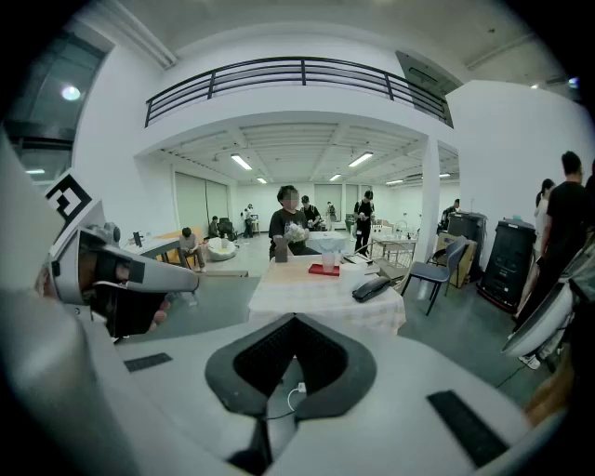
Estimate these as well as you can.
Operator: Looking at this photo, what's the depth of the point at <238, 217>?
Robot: around 17.4 ft
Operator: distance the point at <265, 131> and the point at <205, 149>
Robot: around 5.0 ft
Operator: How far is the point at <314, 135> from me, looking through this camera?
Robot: around 8.3 ft
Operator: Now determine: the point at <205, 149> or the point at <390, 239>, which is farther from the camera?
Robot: the point at <205, 149>
